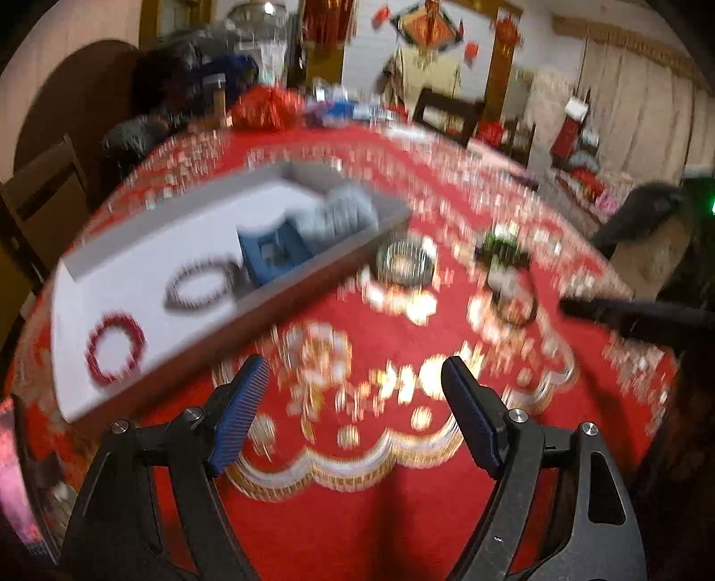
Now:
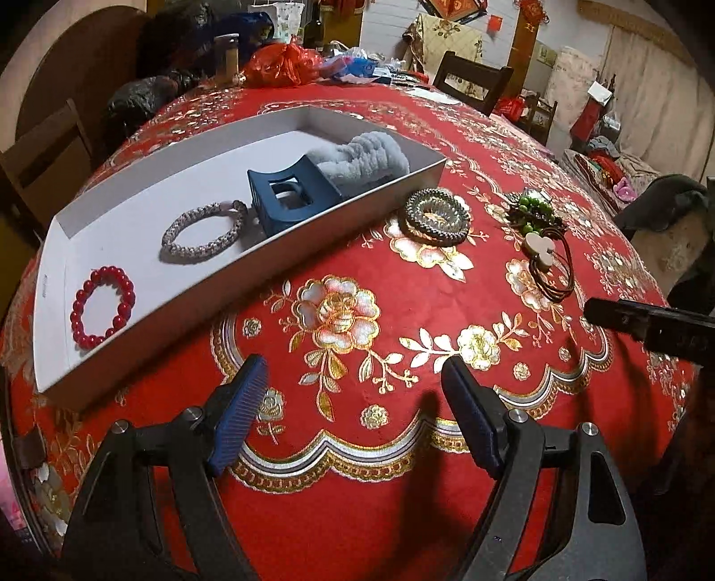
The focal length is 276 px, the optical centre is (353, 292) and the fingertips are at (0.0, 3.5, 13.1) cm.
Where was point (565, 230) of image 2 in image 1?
[530, 263]
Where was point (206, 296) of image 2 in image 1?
[206, 342]
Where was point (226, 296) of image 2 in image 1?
[223, 343]
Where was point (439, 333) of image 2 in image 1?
[403, 367]
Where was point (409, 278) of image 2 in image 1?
[377, 321]
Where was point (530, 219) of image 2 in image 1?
[495, 255]
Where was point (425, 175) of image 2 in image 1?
[394, 226]
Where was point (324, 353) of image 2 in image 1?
[306, 388]
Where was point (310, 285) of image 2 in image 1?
[294, 330]
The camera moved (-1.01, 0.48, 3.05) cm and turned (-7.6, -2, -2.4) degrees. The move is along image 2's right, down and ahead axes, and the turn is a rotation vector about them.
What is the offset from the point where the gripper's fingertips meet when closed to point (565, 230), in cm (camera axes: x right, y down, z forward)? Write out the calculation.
Same point in image 1: (530, 263)
Lens distortion: too large to triangulate
Depth ≈ 22.6 cm
Right of the camera ≈ 22.7 cm
Down from the camera ≈ -6.6 cm
Offset = (right, down, depth) - fingertips = (22.7, -6.6, 22.6) - (0.0, 3.5, 13.1) = (22.7, -10.1, 9.5) cm
Is that point where the fingertips would close? no
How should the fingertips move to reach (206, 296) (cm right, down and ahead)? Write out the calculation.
Same point in image 1: (206, 342)
Lens distortion: too large to triangulate
Depth ≈ 12.3 cm
Right of the camera ≈ -7.3 cm
Down from the camera ≈ 0.2 cm
Offset = (right, down, depth) - fingertips = (-7.3, 0.2, 12.3) - (0.0, 3.5, 13.1) = (-7.3, -3.3, -0.8) cm
Is that point where the fingertips would close? no
